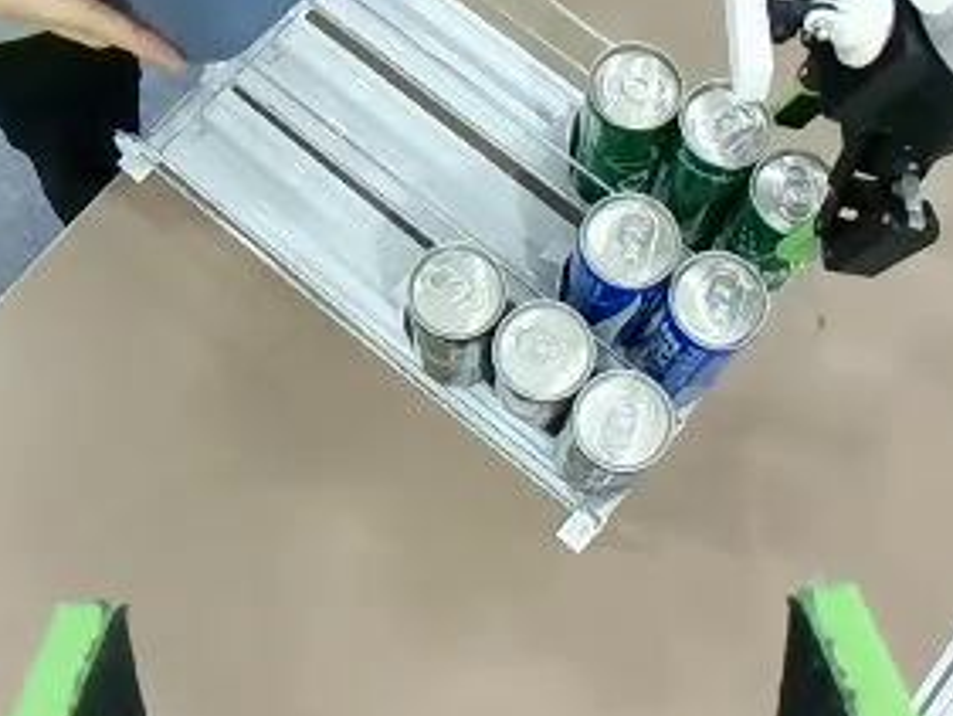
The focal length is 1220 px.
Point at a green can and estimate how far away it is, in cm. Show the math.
Position in the image: (635, 89)
Edge pixels: (582, 113), (673, 141)
Apparent size = √((673 - 582)² + (141 - 113)²) = 95 px
True size ≈ 5.1 cm
Depth = focal length × true size / apparent size = 1220 × 5.1 / 95 = 65.5 cm
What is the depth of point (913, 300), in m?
0.75
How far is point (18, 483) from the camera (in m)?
0.71
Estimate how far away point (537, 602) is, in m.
0.69
